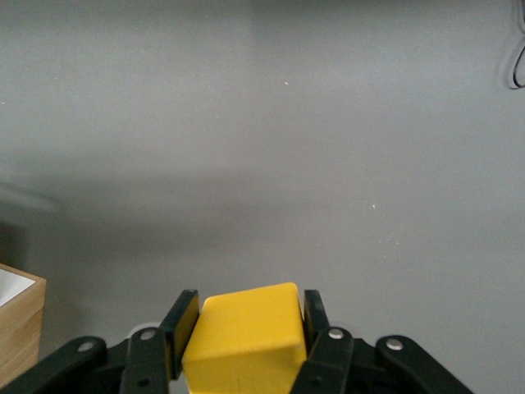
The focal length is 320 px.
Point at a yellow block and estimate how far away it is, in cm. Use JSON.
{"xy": [244, 349], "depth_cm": 12.2}
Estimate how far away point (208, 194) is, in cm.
58.5
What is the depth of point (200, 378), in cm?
12.6
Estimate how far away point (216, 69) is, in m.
0.52
